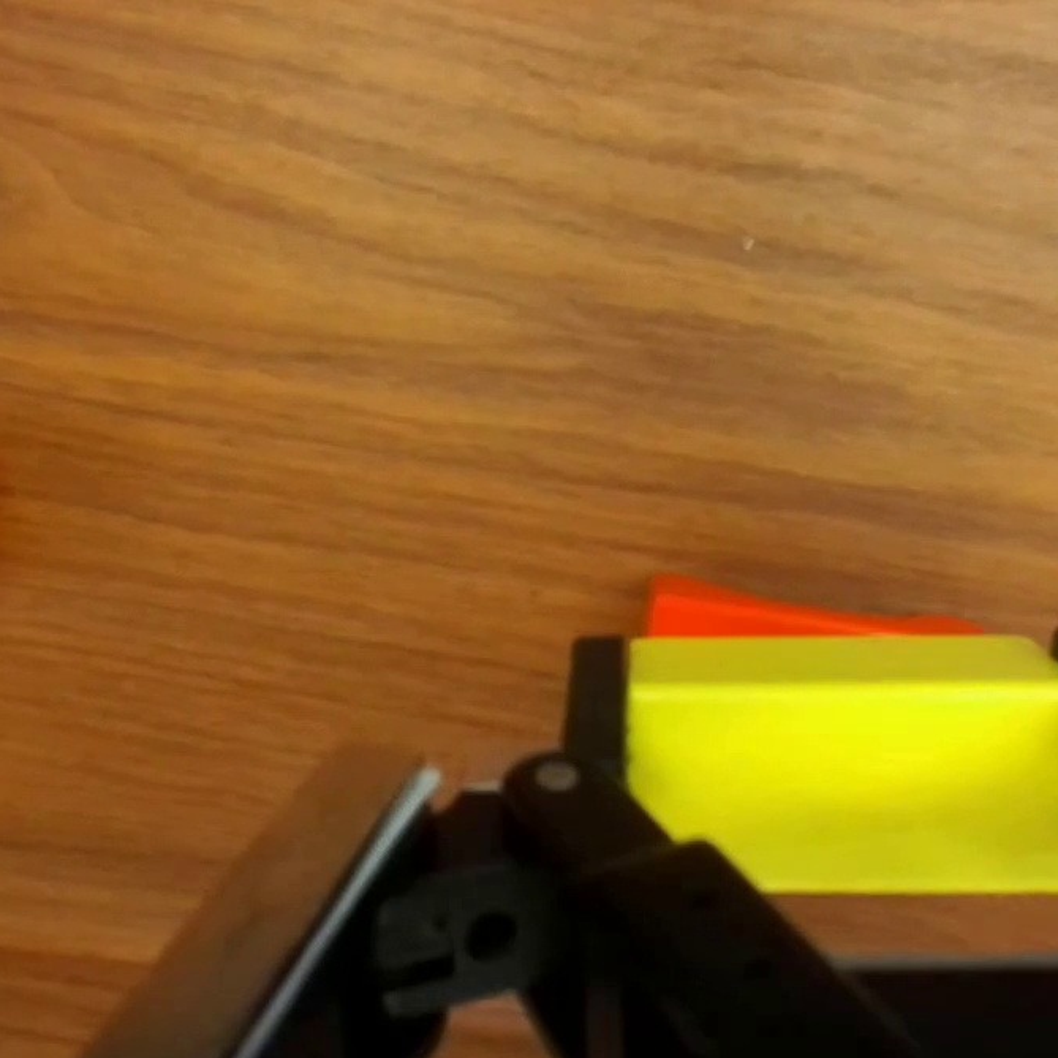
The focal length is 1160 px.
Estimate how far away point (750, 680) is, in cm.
14.8
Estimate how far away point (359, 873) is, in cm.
10.4
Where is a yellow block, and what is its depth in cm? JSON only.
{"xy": [869, 761], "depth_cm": 14.7}
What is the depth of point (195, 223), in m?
0.220
